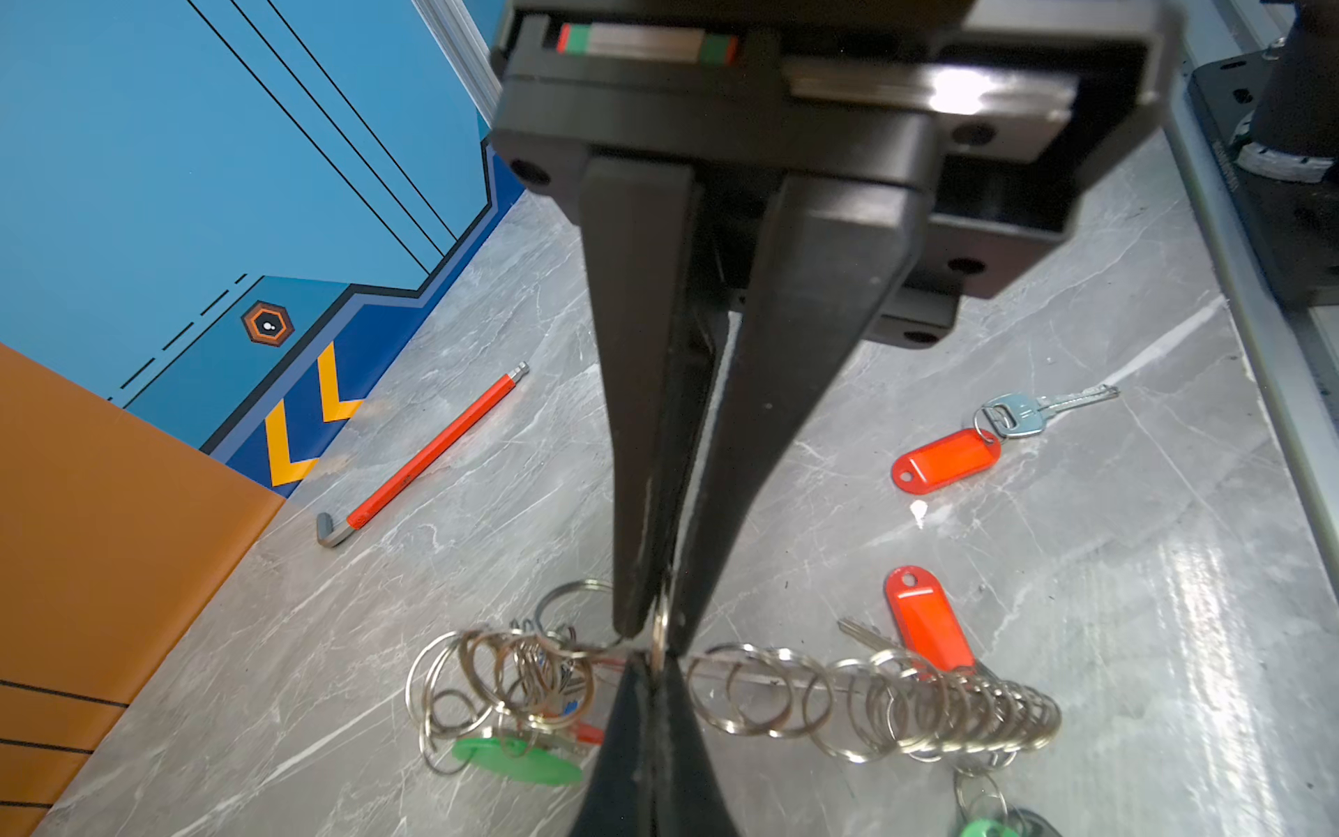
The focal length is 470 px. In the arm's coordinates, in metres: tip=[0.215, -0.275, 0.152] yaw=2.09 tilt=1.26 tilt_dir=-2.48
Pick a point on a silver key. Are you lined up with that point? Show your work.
Silver key: at (1020, 413)
Going straight down, the gripper lands at: (792, 780)
Gap right in the picture ≈ 0.141 m
Gap up in the picture ≈ 0.127 m
Picture right, in the arm's axes = (cos(yaw), sin(yaw)) = (cos(2.09), sin(2.09)) = (-0.496, 0.868)
Picture up, in the arm's axes = (-sin(yaw), cos(yaw)) = (-0.868, -0.496)
Move = gap right · picture right + gap up · picture up = 0.141 · (-0.496, 0.868) + 0.127 · (-0.868, -0.496) = (-0.180, 0.059) m
New position = tip + move = (0.215, -0.275) + (-0.180, 0.059) = (0.035, -0.216) m
Distance to move = √((-0.180)² + 0.059²) = 0.189 m
Lined up (within 0.02 m)? 0.189 ≥ 0.02, so no
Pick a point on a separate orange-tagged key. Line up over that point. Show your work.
Separate orange-tagged key: at (955, 457)
Going straight down, the gripper lands at: (792, 780)
Gap right in the picture ≈ 0.106 m
Gap up in the picture ≈ 0.111 m
Picture right, in the arm's axes = (cos(yaw), sin(yaw)) = (cos(2.09), sin(2.09)) = (-0.496, 0.868)
Picture up, in the arm's axes = (-sin(yaw), cos(yaw)) = (-0.868, -0.496)
Move = gap right · picture right + gap up · picture up = 0.106 · (-0.496, 0.868) + 0.111 · (-0.868, -0.496) = (-0.149, 0.037) m
New position = tip + move = (0.215, -0.275) + (-0.149, 0.037) = (0.066, -0.238) m
Distance to move = √((-0.149)² + 0.037²) = 0.154 m
Already lined up (within 0.02 m)? 0.154 ≥ 0.02, so no
